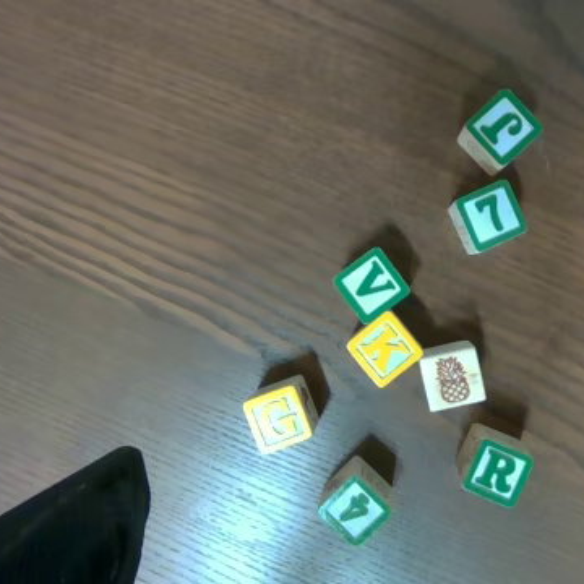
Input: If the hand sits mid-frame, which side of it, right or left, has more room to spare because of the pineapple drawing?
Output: left
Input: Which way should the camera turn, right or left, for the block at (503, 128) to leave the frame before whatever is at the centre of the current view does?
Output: left
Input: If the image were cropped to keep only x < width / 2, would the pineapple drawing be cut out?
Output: yes
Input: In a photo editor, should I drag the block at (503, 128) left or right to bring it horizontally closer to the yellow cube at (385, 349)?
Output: left
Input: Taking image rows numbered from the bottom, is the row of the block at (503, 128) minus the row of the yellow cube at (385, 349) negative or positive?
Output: positive
